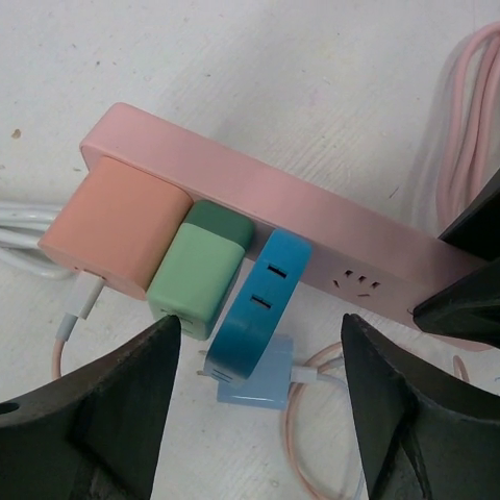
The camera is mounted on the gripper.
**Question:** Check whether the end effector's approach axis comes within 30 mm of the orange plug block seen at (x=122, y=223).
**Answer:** No

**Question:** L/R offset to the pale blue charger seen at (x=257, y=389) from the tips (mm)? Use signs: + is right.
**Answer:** -7

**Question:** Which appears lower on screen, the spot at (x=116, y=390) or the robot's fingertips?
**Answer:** The spot at (x=116, y=390)

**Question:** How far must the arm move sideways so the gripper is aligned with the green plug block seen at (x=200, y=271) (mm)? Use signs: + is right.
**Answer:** -22

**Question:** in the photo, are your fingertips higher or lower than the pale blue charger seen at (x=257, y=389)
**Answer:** Higher

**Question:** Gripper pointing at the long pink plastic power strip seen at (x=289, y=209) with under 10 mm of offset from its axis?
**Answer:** No

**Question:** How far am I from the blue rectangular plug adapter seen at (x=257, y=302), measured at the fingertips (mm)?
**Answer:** 15

